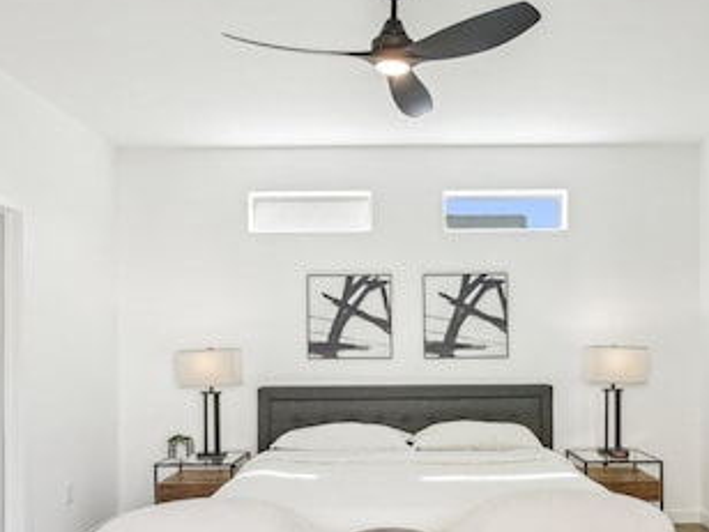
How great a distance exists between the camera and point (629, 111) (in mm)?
4580

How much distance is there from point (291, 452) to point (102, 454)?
1.46m

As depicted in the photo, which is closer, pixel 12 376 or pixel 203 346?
pixel 12 376

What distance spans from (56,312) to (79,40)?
1674mm

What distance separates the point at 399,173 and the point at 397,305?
96cm

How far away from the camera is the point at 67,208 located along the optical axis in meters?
4.78

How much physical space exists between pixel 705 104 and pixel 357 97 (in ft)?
6.94

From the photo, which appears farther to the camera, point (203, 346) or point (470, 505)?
point (203, 346)

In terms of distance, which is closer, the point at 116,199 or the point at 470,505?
the point at 470,505

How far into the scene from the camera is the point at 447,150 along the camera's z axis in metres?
5.41

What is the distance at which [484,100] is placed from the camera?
440cm

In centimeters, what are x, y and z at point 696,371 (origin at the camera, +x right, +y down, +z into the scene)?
(250, 77, 511)

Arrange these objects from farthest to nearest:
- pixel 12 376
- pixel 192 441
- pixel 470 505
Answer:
pixel 192 441 → pixel 12 376 → pixel 470 505

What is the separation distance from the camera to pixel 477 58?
12.5 ft

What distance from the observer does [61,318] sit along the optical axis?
461cm

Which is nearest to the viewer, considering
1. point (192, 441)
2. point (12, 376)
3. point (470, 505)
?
point (470, 505)

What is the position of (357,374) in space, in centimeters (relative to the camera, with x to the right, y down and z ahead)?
(3, 79, 521)

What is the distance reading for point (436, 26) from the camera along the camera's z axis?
3457 millimetres

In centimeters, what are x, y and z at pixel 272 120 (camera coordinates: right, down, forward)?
(-51, -90, 482)

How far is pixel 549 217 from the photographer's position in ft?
17.6

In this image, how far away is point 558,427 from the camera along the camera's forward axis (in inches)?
200

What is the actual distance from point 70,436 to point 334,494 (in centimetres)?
213

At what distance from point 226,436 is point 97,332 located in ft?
3.71
